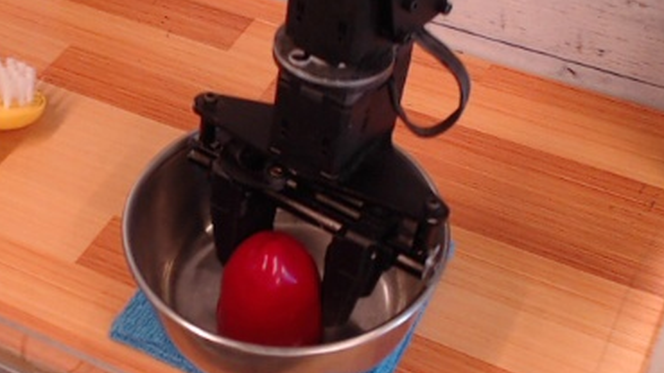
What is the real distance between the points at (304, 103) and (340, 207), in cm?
4.8
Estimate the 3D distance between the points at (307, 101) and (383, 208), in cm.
4.5
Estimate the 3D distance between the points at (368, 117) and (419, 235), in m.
0.04
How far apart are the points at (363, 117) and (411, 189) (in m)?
0.03
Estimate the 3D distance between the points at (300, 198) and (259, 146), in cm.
2.5
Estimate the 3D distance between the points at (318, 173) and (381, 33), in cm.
5.7
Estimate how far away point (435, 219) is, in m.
0.36
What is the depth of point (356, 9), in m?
0.33
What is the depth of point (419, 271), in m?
0.38
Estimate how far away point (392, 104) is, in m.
0.39
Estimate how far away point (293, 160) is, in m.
0.38
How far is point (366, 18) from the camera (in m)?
0.34
